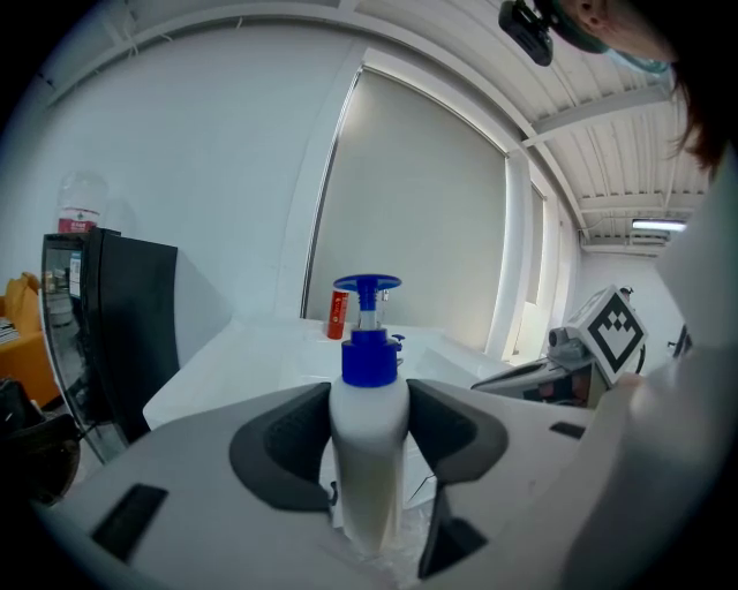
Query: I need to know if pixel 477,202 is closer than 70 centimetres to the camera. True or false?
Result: false
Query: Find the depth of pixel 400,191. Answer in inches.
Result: The camera is separated from pixel 400,191 by 35.3 inches.
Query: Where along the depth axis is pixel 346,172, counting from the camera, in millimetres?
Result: Pixel 346,172 lies at roughly 774 millimetres from the camera.
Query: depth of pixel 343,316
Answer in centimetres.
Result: From where the picture was taken, pixel 343,316 is about 62.5 centimetres away.
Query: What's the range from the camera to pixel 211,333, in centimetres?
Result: The camera sees pixel 211,333 at a depth of 53.8 centimetres.
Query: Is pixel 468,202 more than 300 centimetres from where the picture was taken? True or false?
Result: false
